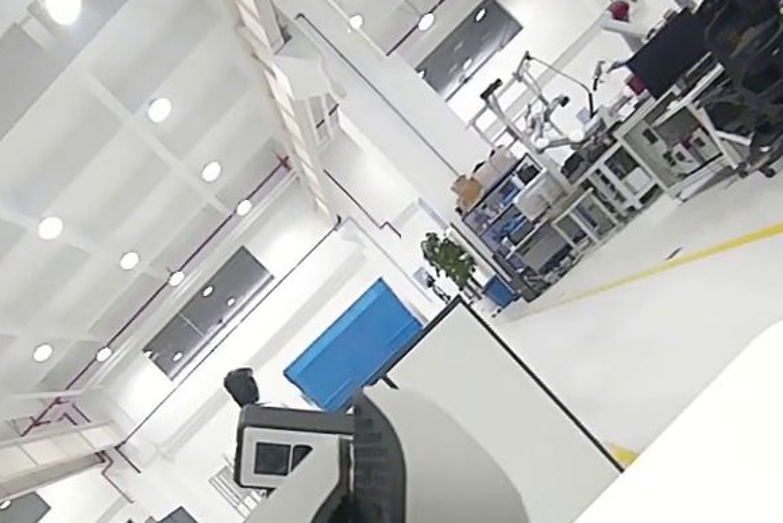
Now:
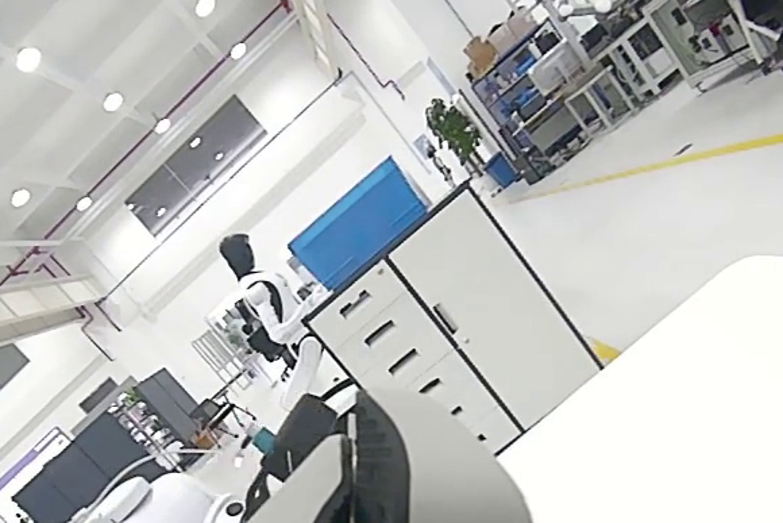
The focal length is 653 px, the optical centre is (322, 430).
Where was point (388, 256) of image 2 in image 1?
[386, 374]
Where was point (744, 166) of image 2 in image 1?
[742, 263]
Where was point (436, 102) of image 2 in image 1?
[430, 235]
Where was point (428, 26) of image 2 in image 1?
[416, 170]
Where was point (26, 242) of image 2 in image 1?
[48, 394]
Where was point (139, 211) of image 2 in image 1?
[156, 357]
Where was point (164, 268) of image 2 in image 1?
[181, 409]
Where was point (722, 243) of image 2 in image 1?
[734, 337]
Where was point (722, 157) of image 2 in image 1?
[719, 257]
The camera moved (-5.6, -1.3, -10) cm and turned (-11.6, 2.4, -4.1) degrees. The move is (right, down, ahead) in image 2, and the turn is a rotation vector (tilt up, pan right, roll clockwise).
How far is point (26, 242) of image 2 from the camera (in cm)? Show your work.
Match in image 1: (48, 394)
Lens distortion: too large to triangulate
Depth ≈ 606.5 cm
